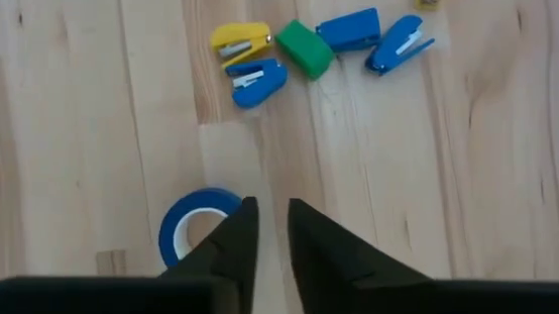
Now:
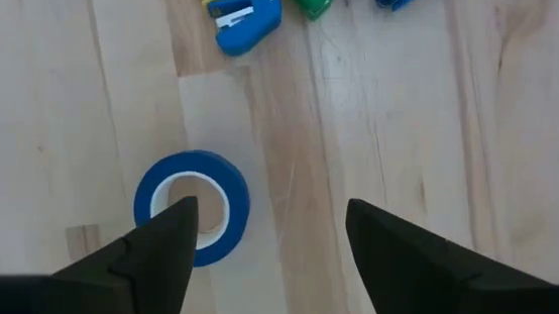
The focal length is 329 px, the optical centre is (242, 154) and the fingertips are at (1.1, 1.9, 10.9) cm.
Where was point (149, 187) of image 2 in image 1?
[173, 220]
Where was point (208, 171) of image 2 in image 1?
[223, 207]
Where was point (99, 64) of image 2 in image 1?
[131, 111]
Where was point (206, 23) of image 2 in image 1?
[223, 80]
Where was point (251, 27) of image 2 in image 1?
[262, 87]
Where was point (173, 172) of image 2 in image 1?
[193, 207]
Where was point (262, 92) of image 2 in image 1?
[270, 139]
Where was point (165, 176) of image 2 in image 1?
[187, 211]
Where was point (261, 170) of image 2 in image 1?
[269, 206]
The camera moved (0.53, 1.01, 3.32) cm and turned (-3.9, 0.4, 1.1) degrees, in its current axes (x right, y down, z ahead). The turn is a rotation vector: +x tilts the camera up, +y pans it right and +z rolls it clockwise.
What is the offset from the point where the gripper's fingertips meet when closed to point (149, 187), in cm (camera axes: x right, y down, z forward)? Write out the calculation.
Match in image 1: (173, 220)
Lens distortion: small
With the camera's turn undone = (173, 220) rotated by (3.9, -0.4, -1.1) degrees = (172, 198)
Disparity in x = 172 - 149 = 23 px
Pixels from centre = 172 - 242 = -70 px
Depth = (focal length · move right - pixels from centre · move ahead) / disparity = (329 · 0.53 - (-70) · 3.32) / 23 = (174.37 - (-232.4)) / 23 = 406.77 / 23 = 17.7 cm
Right of the camera = (x - centre x) · depth / focal length = (149 - 242) · 17.7 / 329 = -5.0 cm
Down from the camera = (y - centre y) · depth / focal length = (187 - 154) · 17.7 / 329 = 1.8 cm
Offset = (right, down, depth) - fingertips = (-5.0, 1.8, 17.7) - (1.1, 1.9, 10.9) = (-6.1, -0.1, 6.8) cm
Between the fingers? no
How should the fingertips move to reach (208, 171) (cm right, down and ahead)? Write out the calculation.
Match in image 1: (223, 207)
Lens distortion: small
With the camera's turn undone = (223, 207) rotated by (3.9, -0.4, -1.1) degrees = (222, 185)
Disparity in x = 222 - 208 = 14 px
Pixels from centre = 222 - 242 = -20 px
Depth = (focal length · move right - pixels from centre · move ahead) / disparity = (329 · 0.53 - (-20) · 3.32) / 14 = (174.37 - (-66.4)) / 14 = 240.77 / 14 = 17.2 cm
Right of the camera = (x - centre x) · depth / focal length = (208 - 242) · 17.2 / 329 = -1.8 cm
Down from the camera = (y - centre y) · depth / focal length = (171 - 154) · 17.2 / 329 = 0.9 cm
Offset = (right, down, depth) - fingertips = (-1.8, 0.9, 17.2) - (1.1, 1.9, 10.9) = (-2.9, -1.0, 6.3) cm
Between the fingers? no
